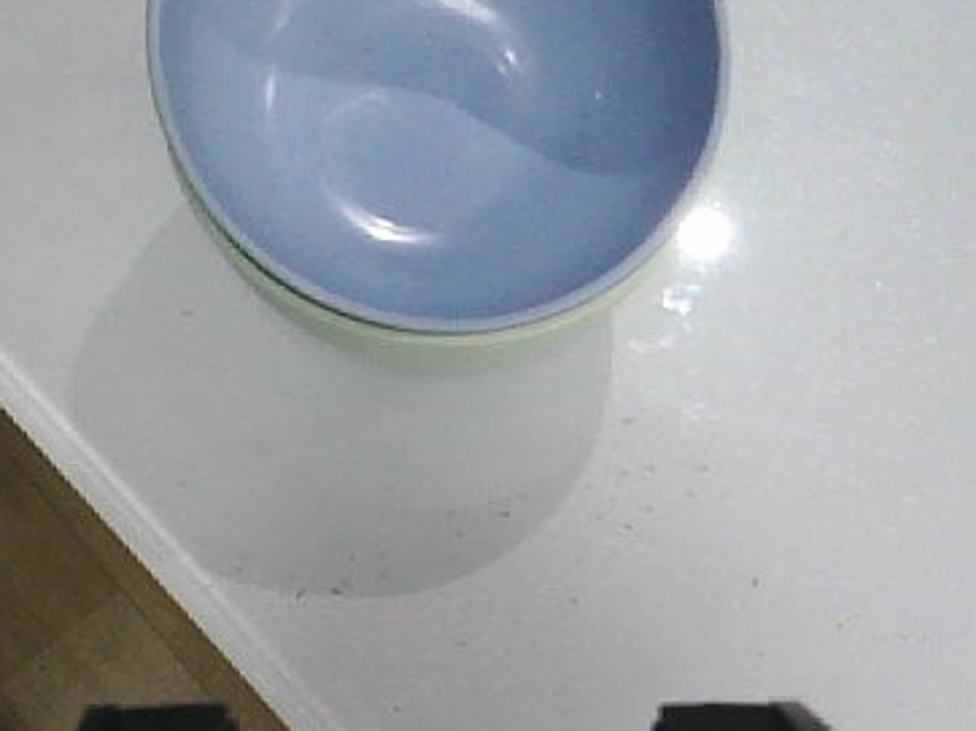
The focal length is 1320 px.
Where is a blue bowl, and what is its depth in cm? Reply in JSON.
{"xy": [432, 47], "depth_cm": 36.0}
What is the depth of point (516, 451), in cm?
35.4
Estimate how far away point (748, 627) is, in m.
0.34
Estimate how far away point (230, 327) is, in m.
0.36
